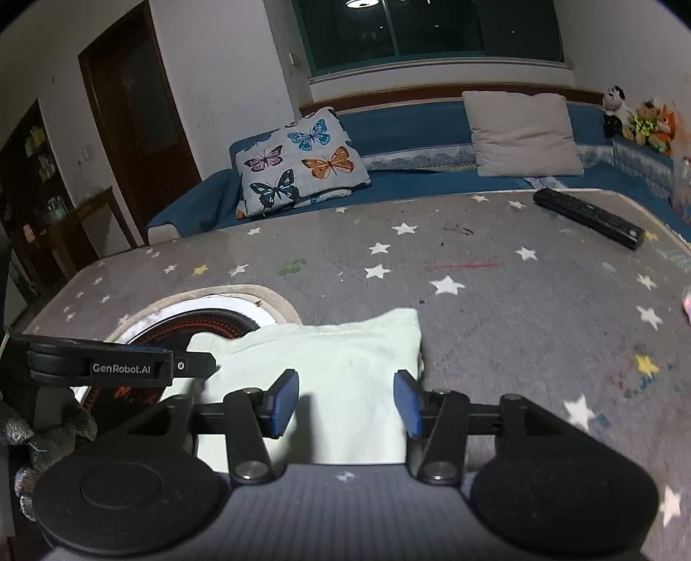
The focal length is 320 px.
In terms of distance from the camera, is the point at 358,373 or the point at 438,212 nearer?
the point at 358,373

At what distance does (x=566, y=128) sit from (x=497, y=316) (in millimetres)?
1663

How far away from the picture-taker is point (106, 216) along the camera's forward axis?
89.25 inches

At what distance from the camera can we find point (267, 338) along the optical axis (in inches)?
8.09

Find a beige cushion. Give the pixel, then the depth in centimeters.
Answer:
(523, 134), 125.2 centimeters

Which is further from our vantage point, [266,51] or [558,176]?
[266,51]

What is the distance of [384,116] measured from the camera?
4.867 ft

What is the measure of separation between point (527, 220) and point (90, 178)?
3.22 metres

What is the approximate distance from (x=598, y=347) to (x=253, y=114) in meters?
2.07

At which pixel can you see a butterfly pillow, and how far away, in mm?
[302,160], 1438 mm

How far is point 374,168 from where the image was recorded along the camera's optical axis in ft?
5.26

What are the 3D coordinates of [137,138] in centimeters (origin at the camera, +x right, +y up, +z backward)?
(-167.8, 128.9, -192.5)

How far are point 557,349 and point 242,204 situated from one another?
5.216ft

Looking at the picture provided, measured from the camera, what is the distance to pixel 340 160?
4.727ft

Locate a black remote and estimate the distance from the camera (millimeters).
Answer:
[587, 218], 292 millimeters

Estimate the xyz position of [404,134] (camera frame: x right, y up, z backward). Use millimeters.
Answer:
(308, 867, -1517)

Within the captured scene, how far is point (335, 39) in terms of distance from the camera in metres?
1.86

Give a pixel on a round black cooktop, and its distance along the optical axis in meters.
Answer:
(207, 324), 0.310 meters

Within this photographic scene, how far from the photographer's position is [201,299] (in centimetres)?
35.1

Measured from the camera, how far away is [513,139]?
1.28 metres

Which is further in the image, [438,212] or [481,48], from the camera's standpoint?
[481,48]

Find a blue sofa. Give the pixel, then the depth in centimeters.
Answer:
[402, 130], 150.6 centimeters
